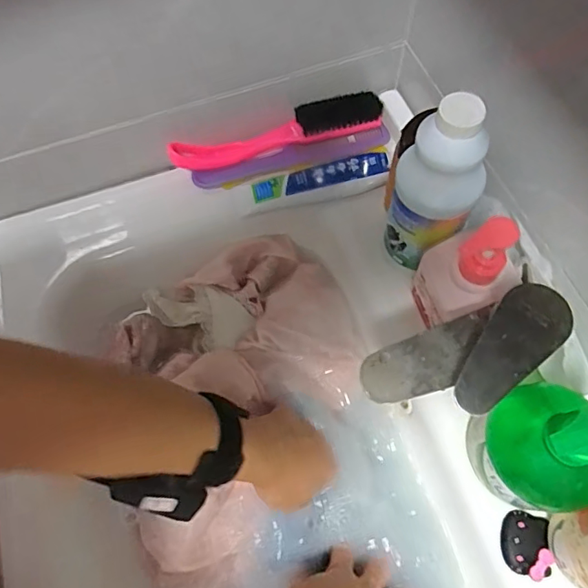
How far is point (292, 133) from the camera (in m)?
0.52
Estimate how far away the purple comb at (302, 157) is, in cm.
54.7
